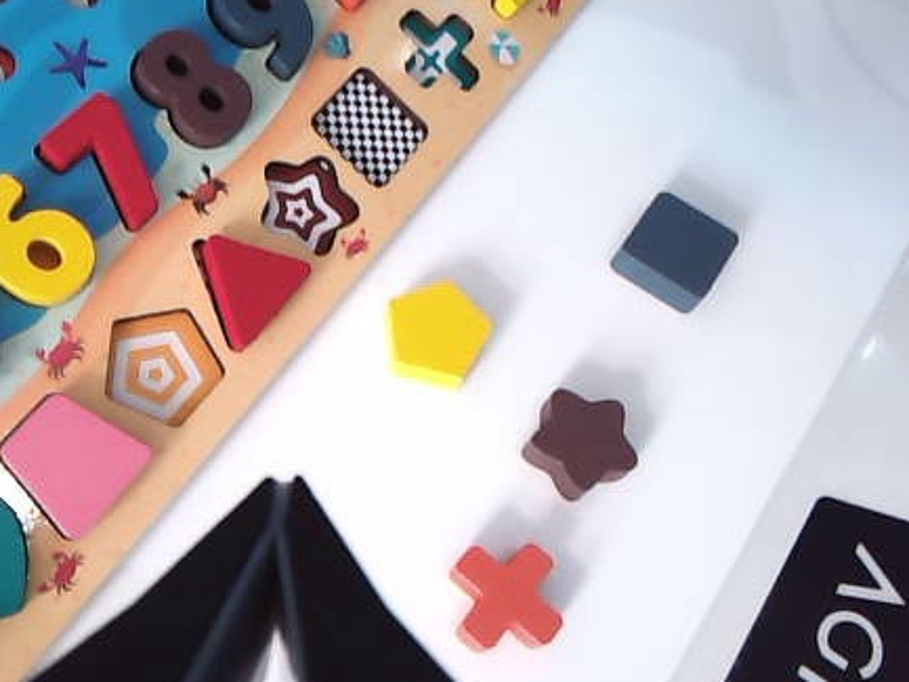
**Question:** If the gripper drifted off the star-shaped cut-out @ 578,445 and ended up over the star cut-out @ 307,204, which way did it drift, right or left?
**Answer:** left

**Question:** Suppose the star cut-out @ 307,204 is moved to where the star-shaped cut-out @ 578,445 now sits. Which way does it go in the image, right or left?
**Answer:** right

